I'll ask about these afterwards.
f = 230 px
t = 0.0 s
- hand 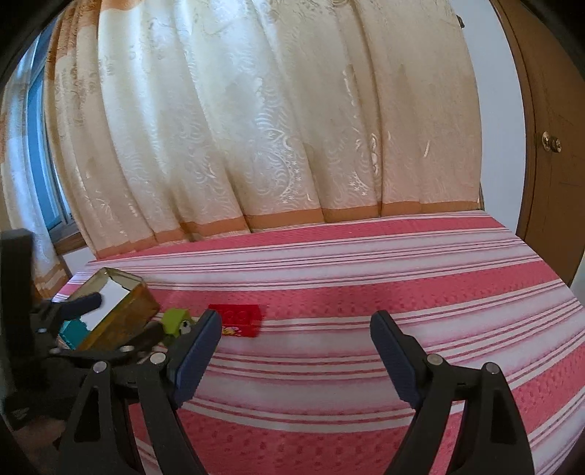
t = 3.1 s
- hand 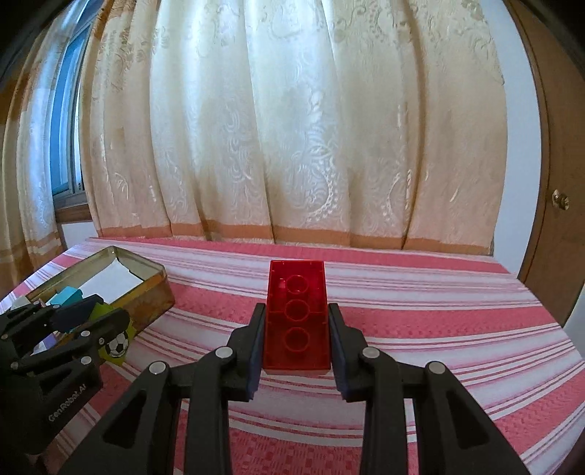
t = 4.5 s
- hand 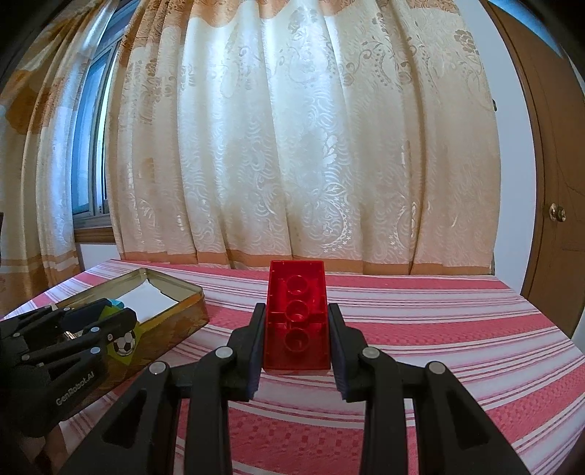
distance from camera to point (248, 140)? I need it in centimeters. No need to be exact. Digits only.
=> 41
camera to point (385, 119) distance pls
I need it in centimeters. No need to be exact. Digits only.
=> 37
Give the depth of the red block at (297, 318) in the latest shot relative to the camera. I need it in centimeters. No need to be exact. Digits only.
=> 11
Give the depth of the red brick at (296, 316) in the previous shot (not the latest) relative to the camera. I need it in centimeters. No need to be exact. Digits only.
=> 11
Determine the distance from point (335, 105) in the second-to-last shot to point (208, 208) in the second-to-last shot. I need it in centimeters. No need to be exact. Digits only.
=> 32
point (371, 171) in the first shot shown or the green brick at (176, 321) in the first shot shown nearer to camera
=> green brick at (176, 321) in the first shot shown
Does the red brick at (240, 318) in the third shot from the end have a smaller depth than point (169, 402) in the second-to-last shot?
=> No.
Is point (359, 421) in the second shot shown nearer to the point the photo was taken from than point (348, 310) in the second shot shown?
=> Yes.
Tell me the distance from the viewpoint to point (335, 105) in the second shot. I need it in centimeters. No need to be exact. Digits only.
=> 31
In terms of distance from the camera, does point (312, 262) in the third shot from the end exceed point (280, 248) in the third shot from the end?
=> No.
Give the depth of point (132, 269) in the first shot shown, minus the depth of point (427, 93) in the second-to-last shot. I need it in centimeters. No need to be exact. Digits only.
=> 15
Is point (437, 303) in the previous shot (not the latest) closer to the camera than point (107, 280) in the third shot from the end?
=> Yes.
